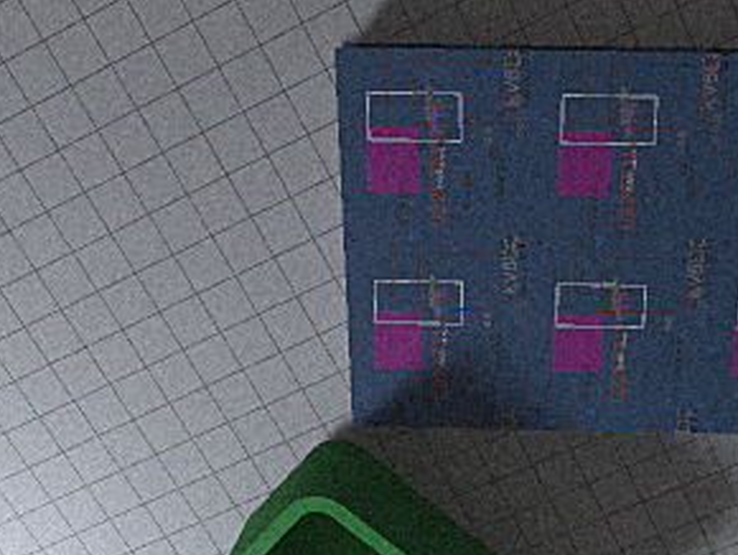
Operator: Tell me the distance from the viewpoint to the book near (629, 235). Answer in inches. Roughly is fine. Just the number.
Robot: 14
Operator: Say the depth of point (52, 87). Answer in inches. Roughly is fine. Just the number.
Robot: 15
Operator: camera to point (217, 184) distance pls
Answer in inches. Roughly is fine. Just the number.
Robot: 15
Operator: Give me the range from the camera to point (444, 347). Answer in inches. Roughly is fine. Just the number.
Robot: 15
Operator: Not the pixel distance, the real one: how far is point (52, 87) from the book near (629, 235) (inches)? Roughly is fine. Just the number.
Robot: 7
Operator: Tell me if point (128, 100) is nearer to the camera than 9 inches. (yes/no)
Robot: no
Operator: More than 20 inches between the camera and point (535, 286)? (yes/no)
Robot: no
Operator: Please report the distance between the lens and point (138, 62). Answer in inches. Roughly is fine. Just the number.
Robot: 15
